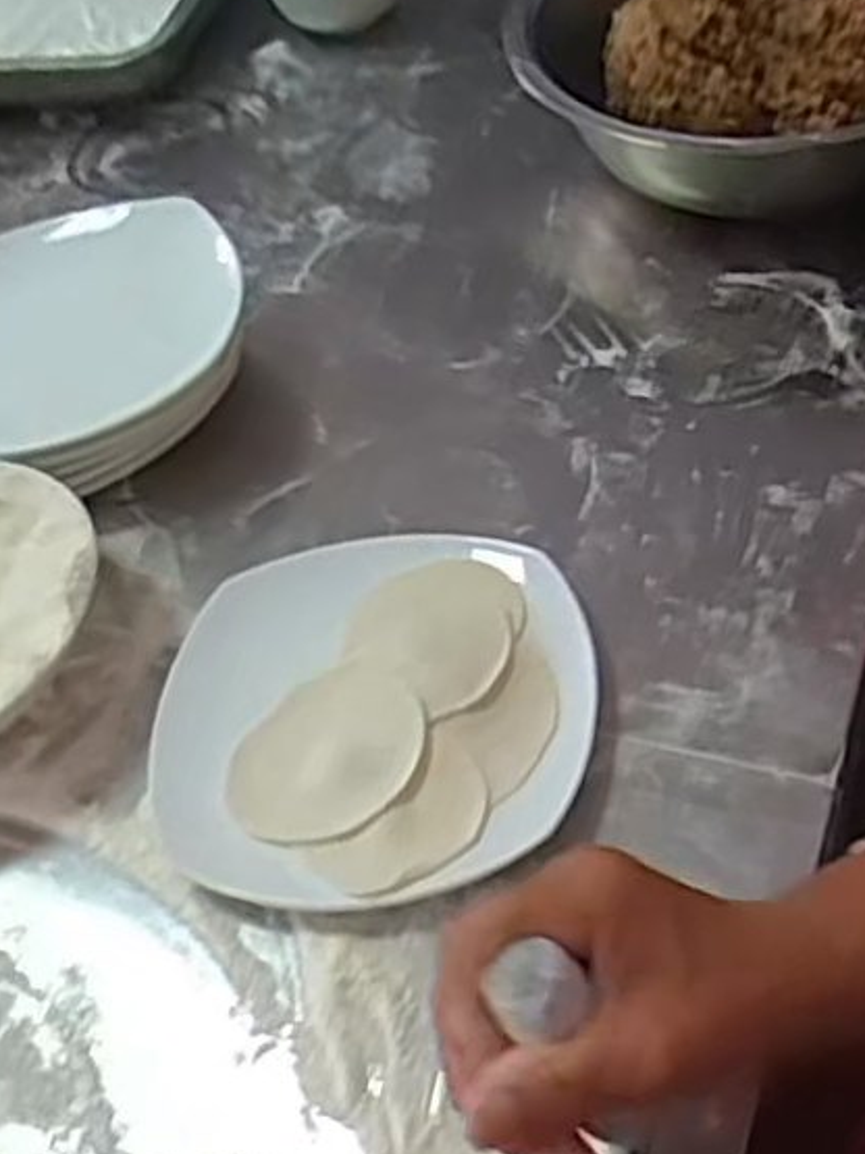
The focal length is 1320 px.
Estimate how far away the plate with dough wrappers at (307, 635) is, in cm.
55.3
